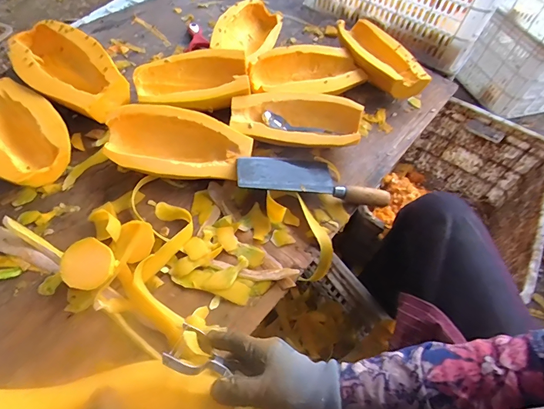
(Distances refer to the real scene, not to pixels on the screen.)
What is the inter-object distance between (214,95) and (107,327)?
0.434 meters

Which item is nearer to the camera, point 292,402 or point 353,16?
point 292,402

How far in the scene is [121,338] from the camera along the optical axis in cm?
46.5

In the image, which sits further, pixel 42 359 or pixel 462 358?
pixel 42 359

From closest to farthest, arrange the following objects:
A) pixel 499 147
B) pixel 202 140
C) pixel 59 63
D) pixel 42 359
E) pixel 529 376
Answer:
pixel 529 376
pixel 42 359
pixel 202 140
pixel 59 63
pixel 499 147

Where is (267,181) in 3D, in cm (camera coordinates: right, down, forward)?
(-0.8, -3.8, 59.5)

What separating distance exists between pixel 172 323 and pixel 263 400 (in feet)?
0.587

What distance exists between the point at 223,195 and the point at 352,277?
0.276 meters

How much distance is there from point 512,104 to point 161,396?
1.531 metres

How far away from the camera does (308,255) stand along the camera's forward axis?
1.881 ft

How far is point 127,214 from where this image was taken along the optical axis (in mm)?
582

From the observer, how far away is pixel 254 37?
86.1 cm

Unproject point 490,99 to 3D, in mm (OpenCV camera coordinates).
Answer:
(850, -411, 1402)

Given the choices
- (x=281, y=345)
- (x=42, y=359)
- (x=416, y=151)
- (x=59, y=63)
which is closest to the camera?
(x=281, y=345)

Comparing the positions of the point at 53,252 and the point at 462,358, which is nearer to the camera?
the point at 462,358

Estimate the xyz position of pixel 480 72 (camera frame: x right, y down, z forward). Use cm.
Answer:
(84.8, -53.5, 145.8)

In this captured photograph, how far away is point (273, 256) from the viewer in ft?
1.860

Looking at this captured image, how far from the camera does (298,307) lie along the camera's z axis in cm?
75.6

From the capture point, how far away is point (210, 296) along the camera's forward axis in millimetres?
514

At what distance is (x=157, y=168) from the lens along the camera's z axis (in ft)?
1.922

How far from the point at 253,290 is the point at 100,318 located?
0.210 meters

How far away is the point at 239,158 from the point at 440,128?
2.423ft

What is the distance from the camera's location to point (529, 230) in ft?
2.664
